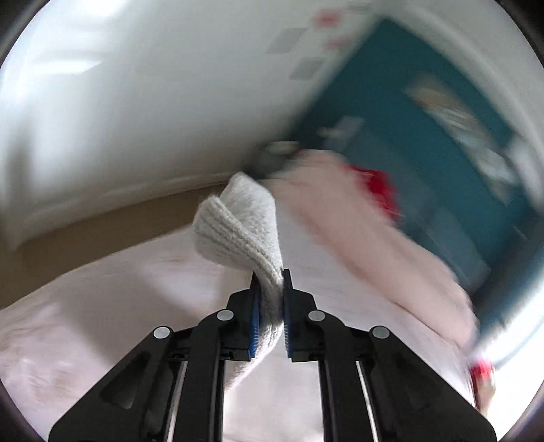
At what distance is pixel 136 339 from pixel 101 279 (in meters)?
0.099

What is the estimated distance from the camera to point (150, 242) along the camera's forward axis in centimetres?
33.3

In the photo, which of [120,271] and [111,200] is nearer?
[120,271]

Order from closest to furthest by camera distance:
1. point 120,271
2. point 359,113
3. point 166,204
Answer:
point 120,271 < point 166,204 < point 359,113

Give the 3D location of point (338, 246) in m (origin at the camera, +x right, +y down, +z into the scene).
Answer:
(0.257, 0.092, 0.771)

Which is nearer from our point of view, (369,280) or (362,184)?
(369,280)

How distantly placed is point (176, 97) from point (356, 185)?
1013 mm

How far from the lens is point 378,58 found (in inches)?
51.58

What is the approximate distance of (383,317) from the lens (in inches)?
24.41

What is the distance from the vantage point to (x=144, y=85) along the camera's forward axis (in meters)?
0.584

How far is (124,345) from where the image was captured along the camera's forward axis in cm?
17.9

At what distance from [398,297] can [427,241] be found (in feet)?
3.409

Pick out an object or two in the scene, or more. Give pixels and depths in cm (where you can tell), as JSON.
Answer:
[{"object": "ribbed cream sleeve cuff", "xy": [238, 228]}, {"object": "teal wall", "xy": [425, 119], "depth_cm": 127.7}]

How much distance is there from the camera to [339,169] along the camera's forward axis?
1.092m

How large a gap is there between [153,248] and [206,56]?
0.859m

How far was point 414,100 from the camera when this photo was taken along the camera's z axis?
4.203ft

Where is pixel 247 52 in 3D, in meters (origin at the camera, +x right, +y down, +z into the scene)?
(-0.124, -0.869, 0.821)

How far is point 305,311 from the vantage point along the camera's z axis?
85 mm
